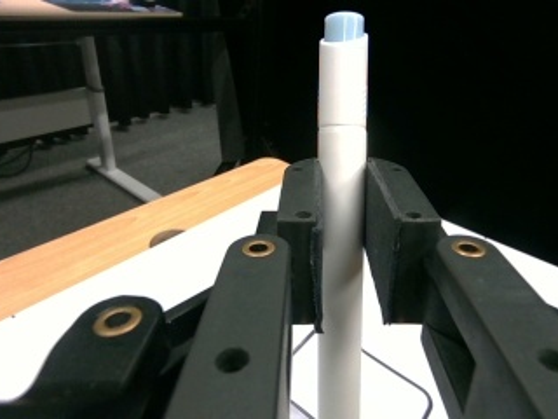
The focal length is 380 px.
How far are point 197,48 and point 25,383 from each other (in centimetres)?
250.0

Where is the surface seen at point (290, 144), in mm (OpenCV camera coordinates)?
(40, -216, 1251)

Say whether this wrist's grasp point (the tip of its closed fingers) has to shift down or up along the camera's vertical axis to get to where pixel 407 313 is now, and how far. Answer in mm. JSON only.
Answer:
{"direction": "down", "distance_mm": 22}

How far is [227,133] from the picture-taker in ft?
4.902

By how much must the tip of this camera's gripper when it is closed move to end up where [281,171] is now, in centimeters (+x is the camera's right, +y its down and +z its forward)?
(-1.5, -5.9, 46.4)

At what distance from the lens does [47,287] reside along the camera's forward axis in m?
0.352

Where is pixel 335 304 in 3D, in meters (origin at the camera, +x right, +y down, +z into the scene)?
(0.017, 0.028, 0.109)

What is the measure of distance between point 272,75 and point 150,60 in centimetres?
131.9

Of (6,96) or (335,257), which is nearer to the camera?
(335,257)

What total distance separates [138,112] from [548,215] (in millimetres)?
2231

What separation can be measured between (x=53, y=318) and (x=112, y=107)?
6.874 ft

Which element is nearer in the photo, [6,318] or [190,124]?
[6,318]

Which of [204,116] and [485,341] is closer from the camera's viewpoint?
[485,341]

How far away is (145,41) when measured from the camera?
2.159 m

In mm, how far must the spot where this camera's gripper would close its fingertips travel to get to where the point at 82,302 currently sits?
286

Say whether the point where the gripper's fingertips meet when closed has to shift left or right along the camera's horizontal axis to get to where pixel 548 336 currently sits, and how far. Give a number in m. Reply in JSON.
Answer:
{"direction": "right", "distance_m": 0.017}

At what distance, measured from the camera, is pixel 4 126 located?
145.4cm

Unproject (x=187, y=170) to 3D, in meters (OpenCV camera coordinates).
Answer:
(-0.432, -0.188, 1.862)

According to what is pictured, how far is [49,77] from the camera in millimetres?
1680

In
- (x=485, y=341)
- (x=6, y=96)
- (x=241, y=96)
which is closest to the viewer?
(x=485, y=341)

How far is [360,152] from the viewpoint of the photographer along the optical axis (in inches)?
4.06

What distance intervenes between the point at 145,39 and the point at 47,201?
108.6 cm

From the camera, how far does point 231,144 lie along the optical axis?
4.943ft

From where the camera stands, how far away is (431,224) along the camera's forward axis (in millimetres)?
76

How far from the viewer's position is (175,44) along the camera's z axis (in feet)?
7.605

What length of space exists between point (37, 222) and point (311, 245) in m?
1.646

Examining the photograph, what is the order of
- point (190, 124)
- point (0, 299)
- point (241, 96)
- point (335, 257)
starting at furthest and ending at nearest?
point (190, 124), point (241, 96), point (0, 299), point (335, 257)
